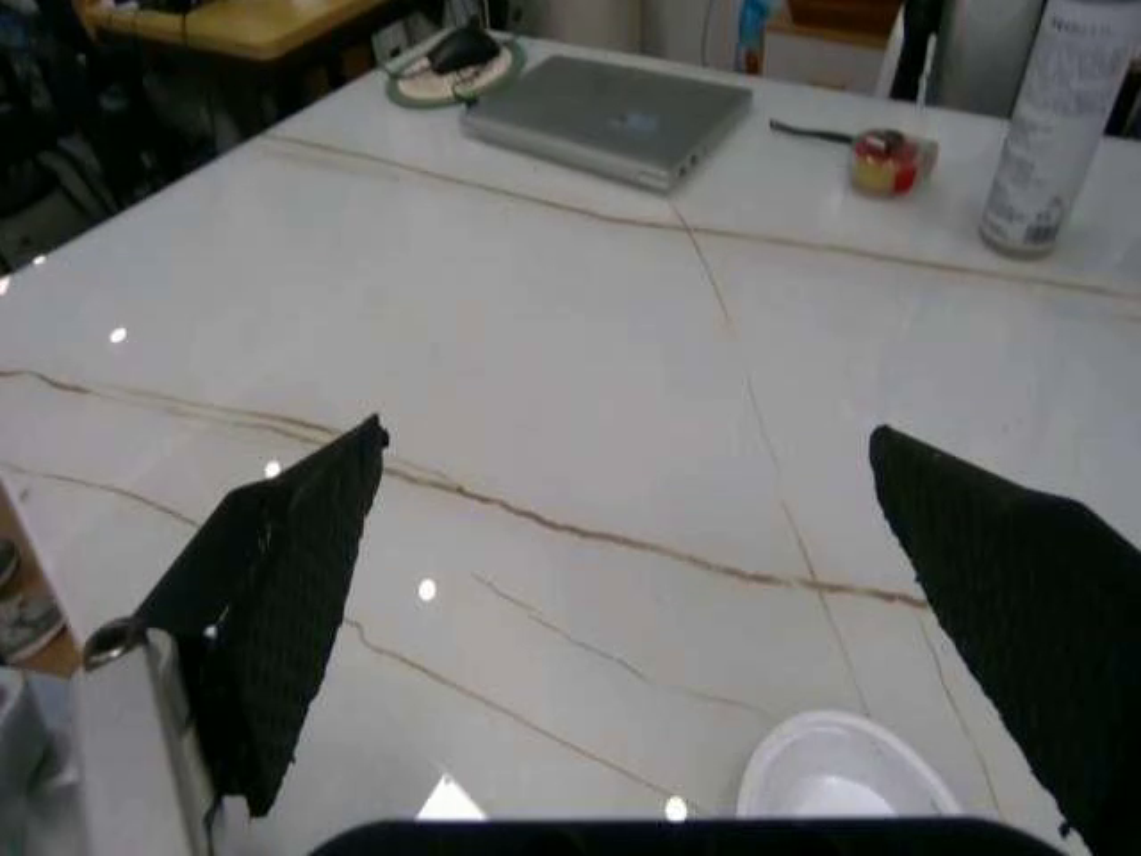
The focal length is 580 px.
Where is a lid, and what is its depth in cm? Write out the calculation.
Location: (838, 776)
Edge pixels: (747, 764), (927, 764)
Span in pixels = 927 - 747 = 180 px
Actual span ≈ 7.8 cm
Depth = focal length · actual span / span in pixels = 580 · 7.8 / 180 = 25.1 cm
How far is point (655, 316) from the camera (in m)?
0.462
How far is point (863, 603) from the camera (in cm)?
30.0
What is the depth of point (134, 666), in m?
0.064
